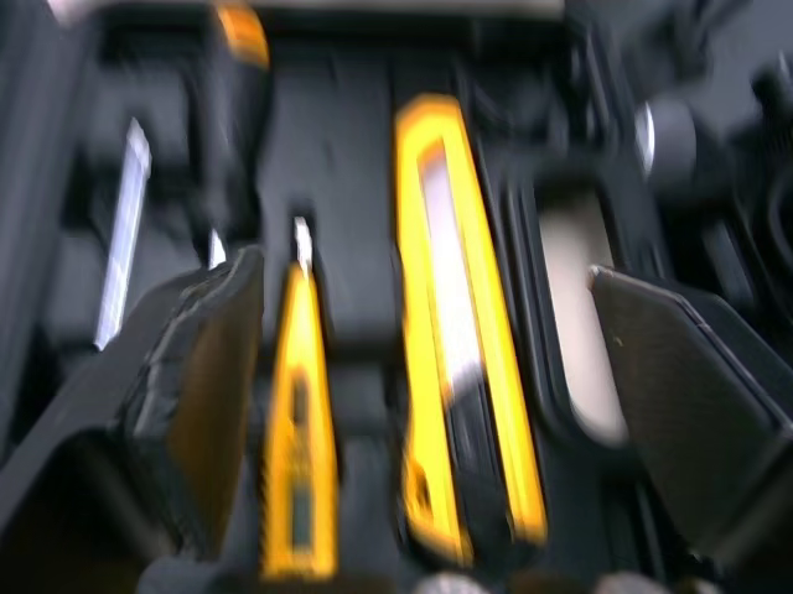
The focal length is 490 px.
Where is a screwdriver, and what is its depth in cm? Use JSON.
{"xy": [236, 99], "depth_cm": 14.6}
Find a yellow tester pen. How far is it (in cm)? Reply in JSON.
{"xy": [472, 489], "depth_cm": 10.9}
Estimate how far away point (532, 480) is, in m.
0.110
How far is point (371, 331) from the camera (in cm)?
12.9
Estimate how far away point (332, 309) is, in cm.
13.0
